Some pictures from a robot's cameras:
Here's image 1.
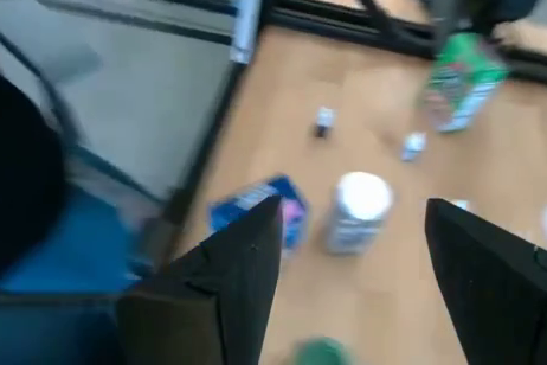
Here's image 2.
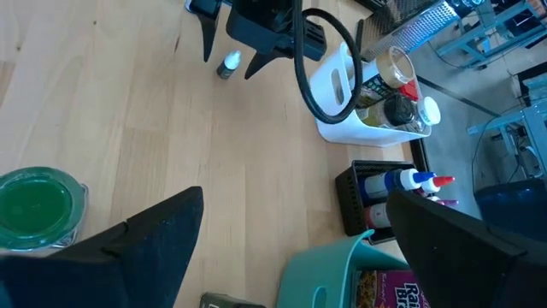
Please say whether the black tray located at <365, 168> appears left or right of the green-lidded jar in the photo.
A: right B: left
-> A
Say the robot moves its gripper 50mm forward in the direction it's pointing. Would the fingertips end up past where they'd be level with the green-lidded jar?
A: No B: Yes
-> B
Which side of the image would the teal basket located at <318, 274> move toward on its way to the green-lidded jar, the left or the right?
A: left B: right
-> A
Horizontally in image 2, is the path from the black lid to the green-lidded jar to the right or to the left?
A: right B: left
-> B
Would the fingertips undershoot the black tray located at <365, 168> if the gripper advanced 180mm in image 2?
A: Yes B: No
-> A
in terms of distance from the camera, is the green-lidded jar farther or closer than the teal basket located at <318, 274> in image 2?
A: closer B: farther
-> A
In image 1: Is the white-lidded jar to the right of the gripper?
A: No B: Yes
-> B
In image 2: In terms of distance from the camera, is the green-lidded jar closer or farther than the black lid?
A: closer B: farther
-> A
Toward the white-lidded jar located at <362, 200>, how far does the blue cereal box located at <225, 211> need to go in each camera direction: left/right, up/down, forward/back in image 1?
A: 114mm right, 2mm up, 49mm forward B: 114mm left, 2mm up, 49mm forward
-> A
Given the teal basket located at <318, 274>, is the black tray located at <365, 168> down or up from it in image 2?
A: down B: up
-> B
